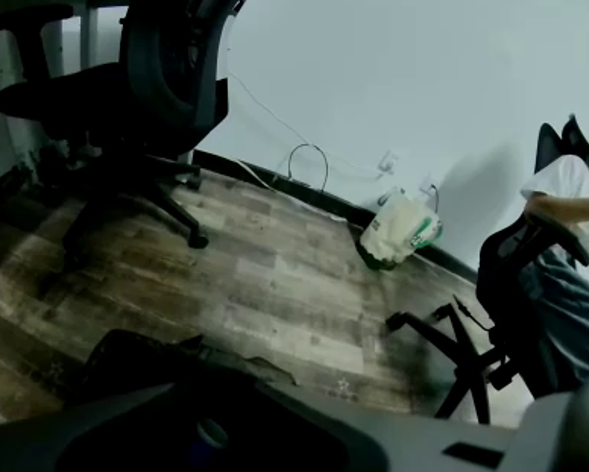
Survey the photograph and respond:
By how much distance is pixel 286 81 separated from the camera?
88.3cm

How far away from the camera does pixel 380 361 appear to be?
2.366 ft

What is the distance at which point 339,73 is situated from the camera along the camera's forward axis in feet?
2.85

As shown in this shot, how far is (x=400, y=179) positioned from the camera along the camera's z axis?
115.1 cm

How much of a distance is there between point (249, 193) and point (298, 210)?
249 mm

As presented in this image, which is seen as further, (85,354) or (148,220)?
(148,220)

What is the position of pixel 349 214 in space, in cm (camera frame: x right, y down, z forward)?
(29.3, -11.3, 127.0)

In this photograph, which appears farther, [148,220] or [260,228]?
[260,228]

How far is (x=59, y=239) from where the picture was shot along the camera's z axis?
0.49 m

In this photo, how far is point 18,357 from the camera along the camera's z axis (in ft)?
0.74

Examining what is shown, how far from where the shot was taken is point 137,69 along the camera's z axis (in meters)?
0.30

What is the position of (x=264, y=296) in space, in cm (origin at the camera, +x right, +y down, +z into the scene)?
(-8.8, 18.9, 70.0)

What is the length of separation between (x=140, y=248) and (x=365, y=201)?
3.489 feet

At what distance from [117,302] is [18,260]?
383mm

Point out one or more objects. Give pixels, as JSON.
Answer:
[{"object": "seated person", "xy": [588, 308]}]

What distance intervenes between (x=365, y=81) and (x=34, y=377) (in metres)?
1.42

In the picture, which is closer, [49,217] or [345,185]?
[49,217]

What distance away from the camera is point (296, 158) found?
109.9cm
